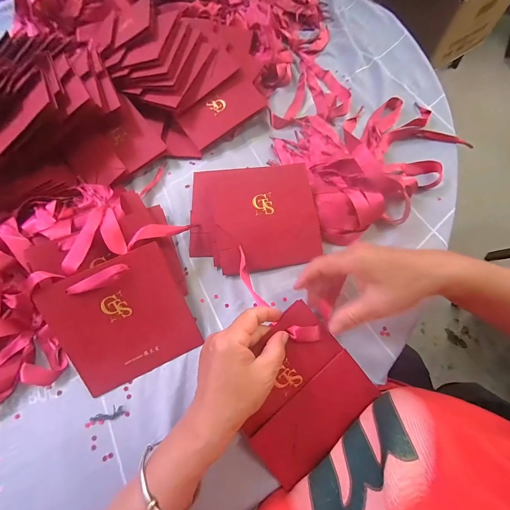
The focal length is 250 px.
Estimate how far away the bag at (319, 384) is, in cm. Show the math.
Edge pixels: (250, 447), (347, 351)
Real span ≈ 14.5 cm
Span in pixels = √((347 − 250)² + (447 − 351)²) = 136 px
Depth = focal length × real span ÷ span in pixels = 250 × 14.5 ÷ 136 = 26.7 cm
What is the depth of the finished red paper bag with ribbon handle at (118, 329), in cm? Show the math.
Edge pixels: (59, 345), (179, 287)
Real span ≈ 15.4 cm
Span in pixels = √((179 − 59)² + (345 − 287)²) = 133 px
Depth = focal length × real span ÷ span in pixels = 250 × 15.4 ÷ 133 = 28.9 cm
